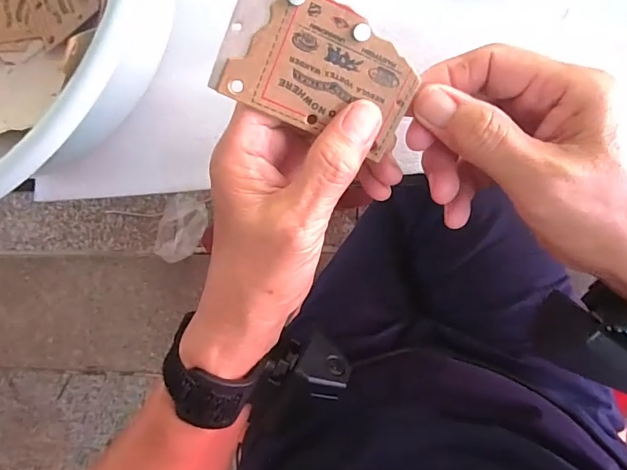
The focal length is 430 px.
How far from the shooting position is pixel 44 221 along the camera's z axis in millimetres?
1158

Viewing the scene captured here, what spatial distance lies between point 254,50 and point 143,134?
13.5 cm

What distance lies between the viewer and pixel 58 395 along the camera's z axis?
3.785 ft

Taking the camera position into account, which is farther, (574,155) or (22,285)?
(22,285)

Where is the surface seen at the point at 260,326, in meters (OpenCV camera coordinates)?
(-0.025, 0.043, 0.209)

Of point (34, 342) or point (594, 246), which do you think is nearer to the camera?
point (594, 246)

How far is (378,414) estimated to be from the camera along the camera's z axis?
0.322 m

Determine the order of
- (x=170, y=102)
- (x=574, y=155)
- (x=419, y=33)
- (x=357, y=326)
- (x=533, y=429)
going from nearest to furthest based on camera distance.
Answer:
(x=574, y=155) → (x=419, y=33) → (x=170, y=102) → (x=533, y=429) → (x=357, y=326)

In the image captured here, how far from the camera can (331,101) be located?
0.185 meters

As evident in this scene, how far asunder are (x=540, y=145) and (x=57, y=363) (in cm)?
127.6

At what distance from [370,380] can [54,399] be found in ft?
3.703

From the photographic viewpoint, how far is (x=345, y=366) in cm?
24.5

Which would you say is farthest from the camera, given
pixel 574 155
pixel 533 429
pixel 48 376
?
pixel 48 376

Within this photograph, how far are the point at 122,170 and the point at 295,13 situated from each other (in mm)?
179

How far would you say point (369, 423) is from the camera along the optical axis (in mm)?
318

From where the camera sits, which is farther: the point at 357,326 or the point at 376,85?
the point at 357,326

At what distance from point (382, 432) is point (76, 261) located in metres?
1.073

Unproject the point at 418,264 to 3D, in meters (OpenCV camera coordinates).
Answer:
(0.108, 0.029, 0.443)

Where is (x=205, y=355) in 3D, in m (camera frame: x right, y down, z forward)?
(-0.054, 0.059, 0.219)

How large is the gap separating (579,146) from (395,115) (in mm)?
73

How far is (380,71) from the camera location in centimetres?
17.9

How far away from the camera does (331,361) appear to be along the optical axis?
0.247m

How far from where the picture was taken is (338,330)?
1.447 feet
